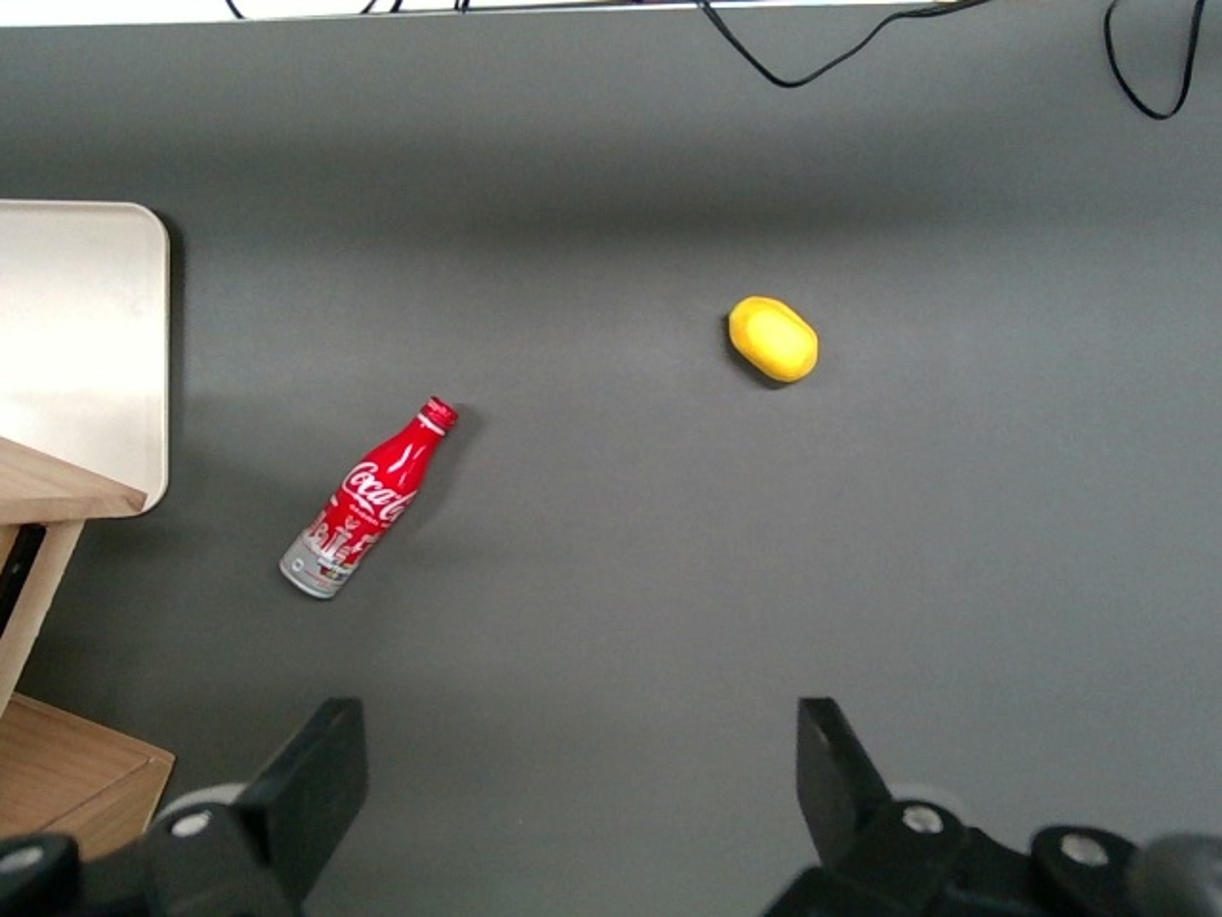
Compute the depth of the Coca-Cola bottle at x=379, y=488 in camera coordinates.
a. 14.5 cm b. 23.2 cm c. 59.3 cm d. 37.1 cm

c

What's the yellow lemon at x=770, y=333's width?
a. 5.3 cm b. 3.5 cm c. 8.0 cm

a

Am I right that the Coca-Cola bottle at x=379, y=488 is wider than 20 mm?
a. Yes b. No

a

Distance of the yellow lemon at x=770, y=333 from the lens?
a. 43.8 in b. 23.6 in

b

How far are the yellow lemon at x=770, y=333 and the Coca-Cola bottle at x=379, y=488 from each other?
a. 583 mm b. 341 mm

b

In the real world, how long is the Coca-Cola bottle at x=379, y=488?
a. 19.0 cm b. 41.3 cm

a

